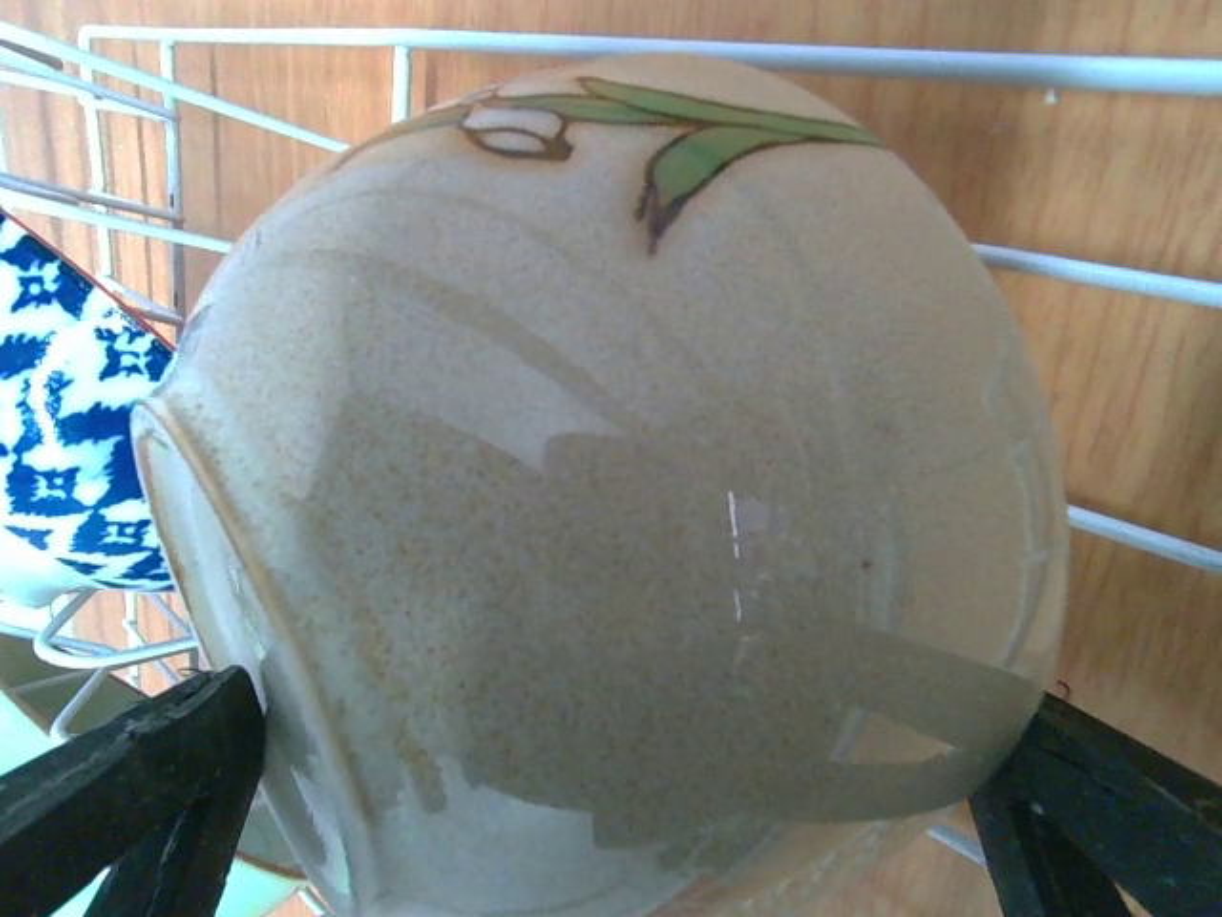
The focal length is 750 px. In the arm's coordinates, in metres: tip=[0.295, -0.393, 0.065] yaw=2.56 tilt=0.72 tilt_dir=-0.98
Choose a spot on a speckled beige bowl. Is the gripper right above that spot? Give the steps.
Speckled beige bowl: pixel (611, 480)
Going straight down, the gripper lands at: (610, 717)
Gap right in the image ≈ 0.015 m
Gap up in the image ≈ 0.037 m
Image right, in the arm's axes = (cos(yaw), sin(yaw)) = (cos(2.56), sin(2.56)) = (-0.836, 0.549)
Image up, in the arm's axes = (-sin(yaw), cos(yaw)) = (-0.549, -0.836)
Move = gap right × image right + gap up × image up = 0.015 × (-0.836, 0.549) + 0.037 × (-0.549, -0.836) = (-0.033, -0.023) m
New position = tip + move = (0.295, -0.393) + (-0.033, -0.023) = (0.262, -0.416) m
Distance to move = √((-0.033)² + (-0.023)²) = 0.040 m
Lined up (within 0.02 m)? 0.040 ≥ 0.02, so no
